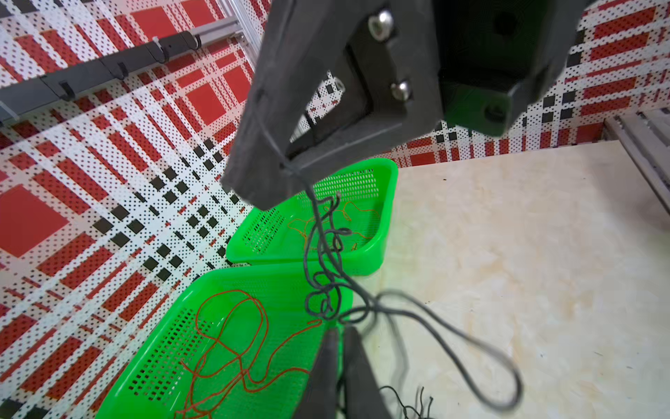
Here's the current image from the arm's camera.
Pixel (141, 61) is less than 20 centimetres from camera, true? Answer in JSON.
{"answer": false}
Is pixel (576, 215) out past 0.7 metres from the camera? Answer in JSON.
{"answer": false}
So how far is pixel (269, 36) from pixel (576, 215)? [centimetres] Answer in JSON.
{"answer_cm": 49.3}
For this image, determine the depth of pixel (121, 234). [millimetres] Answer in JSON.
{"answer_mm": 425}
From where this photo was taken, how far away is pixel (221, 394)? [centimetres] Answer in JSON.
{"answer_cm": 38.3}
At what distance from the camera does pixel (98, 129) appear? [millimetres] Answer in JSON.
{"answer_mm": 397}
